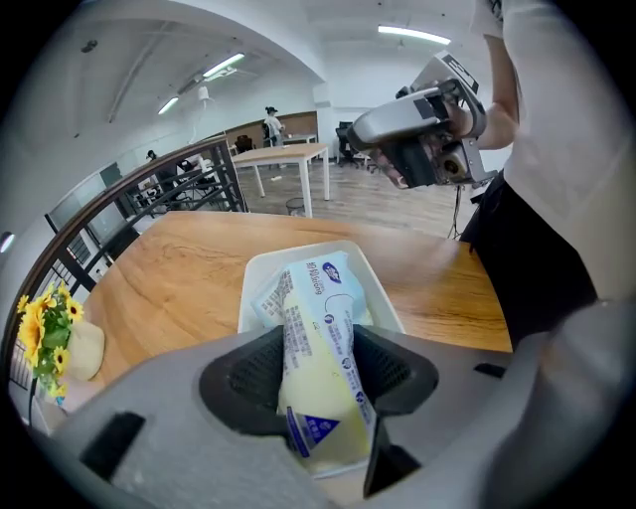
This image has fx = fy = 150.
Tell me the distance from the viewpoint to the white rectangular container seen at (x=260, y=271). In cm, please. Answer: 15.4 centimetres
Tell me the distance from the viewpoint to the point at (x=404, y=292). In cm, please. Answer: 18.5 centimetres
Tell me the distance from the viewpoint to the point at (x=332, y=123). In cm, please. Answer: 324.2 centimetres
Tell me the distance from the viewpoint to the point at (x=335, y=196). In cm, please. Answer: 215.3 centimetres
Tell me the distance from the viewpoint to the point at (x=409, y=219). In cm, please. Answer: 166.5 centimetres
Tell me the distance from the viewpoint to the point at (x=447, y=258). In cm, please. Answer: 21.9 centimetres
